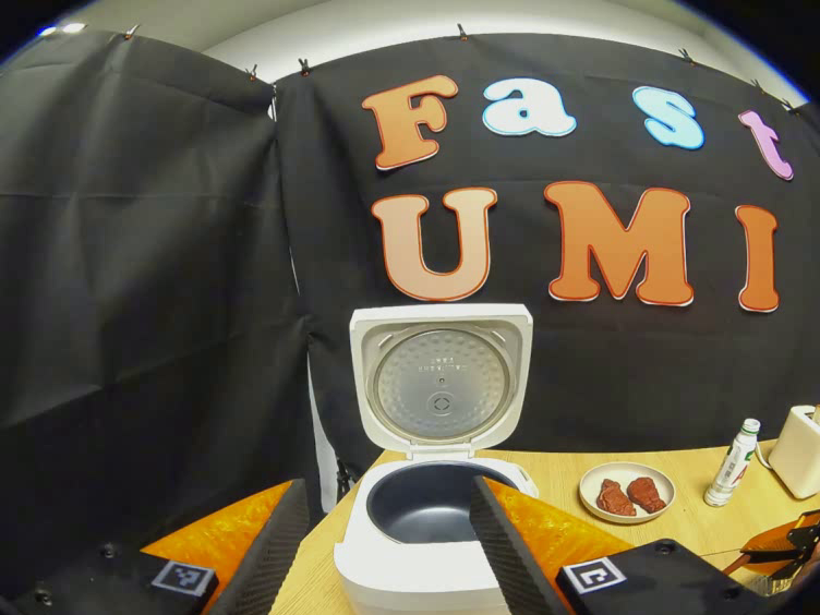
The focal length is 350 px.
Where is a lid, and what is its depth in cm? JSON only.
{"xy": [439, 354], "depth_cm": 44.8}
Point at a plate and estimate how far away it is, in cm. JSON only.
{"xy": [618, 472], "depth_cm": 53.5}
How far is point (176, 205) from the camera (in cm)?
61.2
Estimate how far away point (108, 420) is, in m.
0.48
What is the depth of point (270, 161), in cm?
91.4
